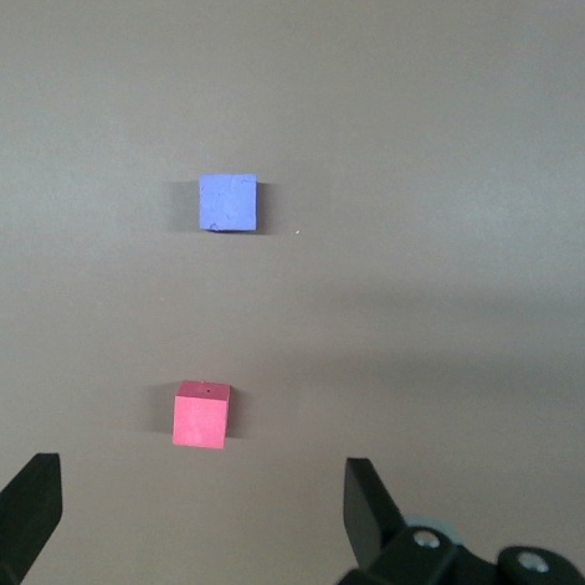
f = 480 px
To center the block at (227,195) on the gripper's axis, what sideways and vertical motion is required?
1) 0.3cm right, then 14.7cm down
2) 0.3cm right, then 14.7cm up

2

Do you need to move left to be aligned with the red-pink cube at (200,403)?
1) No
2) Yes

2

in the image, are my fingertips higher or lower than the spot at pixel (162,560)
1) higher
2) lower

1

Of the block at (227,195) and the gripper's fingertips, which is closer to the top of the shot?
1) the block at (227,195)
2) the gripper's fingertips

1

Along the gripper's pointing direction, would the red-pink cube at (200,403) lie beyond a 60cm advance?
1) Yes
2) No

2

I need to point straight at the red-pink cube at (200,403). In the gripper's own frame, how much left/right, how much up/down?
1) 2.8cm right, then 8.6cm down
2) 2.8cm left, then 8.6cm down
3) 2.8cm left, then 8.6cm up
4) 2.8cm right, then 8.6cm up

2

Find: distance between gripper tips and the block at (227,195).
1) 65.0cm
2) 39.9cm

2

